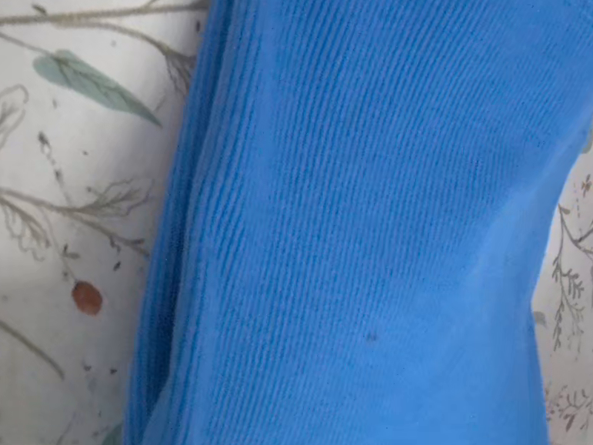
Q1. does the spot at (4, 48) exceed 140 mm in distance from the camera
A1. nope

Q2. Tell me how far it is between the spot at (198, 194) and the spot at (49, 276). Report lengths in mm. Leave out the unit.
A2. 34

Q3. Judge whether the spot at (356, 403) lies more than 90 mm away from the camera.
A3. yep

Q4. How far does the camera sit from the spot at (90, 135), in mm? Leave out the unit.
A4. 97

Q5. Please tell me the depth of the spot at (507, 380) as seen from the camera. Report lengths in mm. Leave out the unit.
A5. 204

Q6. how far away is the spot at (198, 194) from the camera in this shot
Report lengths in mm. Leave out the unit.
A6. 107

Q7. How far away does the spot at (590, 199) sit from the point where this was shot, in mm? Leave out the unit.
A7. 289

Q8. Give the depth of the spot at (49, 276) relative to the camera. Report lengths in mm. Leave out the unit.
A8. 94

